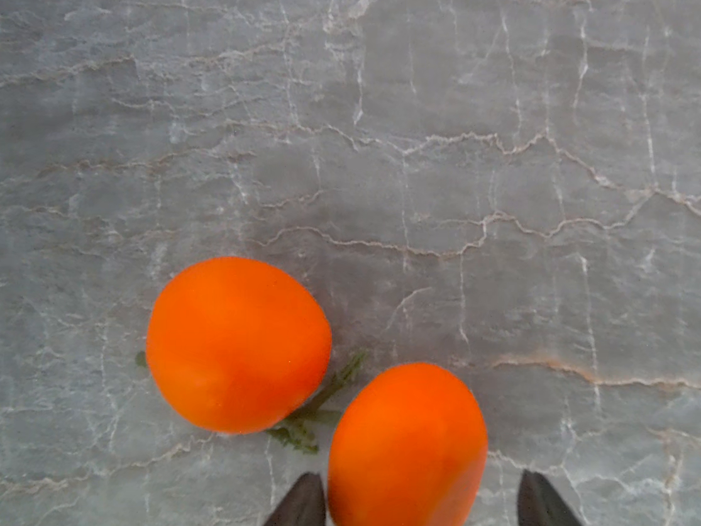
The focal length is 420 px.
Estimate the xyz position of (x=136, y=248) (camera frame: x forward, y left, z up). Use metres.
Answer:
(0.148, 0.066, 0.005)

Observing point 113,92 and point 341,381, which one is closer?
point 341,381

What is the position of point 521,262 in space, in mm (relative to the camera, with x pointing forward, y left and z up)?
(127, -55, 0)

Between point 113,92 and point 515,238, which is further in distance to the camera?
point 113,92

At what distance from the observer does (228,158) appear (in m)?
0.147

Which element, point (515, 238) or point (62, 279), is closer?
point (515, 238)

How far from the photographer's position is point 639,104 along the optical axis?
12.5 cm

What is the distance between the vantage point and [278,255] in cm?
14.0

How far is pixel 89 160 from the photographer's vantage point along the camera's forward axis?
0.154m

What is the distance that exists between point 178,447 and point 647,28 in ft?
0.651

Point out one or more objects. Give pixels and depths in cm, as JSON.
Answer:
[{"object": "table", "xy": [607, 129], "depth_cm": 12.6}]

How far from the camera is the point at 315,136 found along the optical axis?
143mm

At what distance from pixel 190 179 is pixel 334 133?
0.049 m

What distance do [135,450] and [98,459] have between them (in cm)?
1.1

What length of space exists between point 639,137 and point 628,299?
0.051 m

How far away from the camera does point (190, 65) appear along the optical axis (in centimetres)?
15.3

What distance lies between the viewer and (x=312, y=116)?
0.143 m

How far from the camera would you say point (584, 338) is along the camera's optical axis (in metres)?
0.121
